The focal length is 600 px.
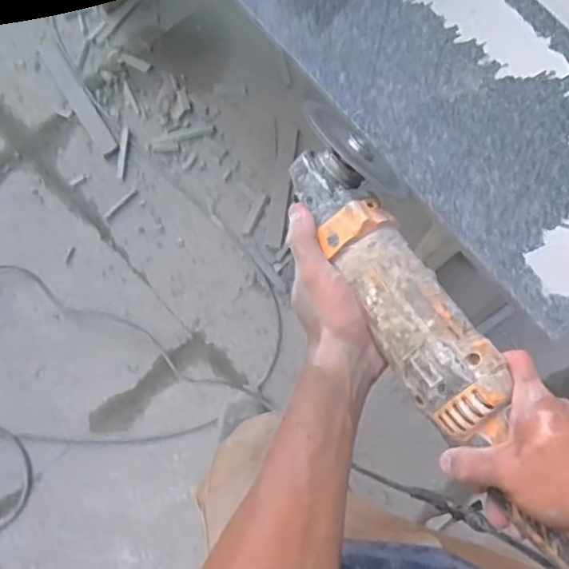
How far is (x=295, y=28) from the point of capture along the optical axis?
0.529 metres

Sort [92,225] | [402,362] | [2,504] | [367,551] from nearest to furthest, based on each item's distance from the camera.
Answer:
[402,362], [367,551], [2,504], [92,225]

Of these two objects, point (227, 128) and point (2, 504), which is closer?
point (2, 504)

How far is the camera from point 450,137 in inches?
19.95

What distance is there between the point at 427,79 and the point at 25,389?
3.176 ft

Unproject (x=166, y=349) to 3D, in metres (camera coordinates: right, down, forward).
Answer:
(-0.232, 0.128, 1.190)

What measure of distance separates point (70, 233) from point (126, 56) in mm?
411

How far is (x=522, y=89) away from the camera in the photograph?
0.516 metres

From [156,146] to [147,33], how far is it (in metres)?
0.256

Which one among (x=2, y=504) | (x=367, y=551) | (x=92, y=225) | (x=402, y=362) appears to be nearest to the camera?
(x=402, y=362)

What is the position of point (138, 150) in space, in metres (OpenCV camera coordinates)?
(-0.301, -0.276, 1.247)

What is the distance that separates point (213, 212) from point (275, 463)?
0.923 metres

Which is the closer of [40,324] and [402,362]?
[402,362]

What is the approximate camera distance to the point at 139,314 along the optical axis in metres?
1.214

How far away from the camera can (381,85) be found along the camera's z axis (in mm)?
518

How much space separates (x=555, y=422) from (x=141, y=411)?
93.0 cm

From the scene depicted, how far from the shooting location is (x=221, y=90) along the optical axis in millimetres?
1315

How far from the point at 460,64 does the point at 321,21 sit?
0.127 meters

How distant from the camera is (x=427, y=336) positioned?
16.04 inches

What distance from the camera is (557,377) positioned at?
1188 millimetres

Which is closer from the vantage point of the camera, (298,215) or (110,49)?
(298,215)

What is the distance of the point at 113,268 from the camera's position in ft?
4.018

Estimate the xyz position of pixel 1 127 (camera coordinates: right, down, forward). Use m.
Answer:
(-0.591, -0.327, 1.261)
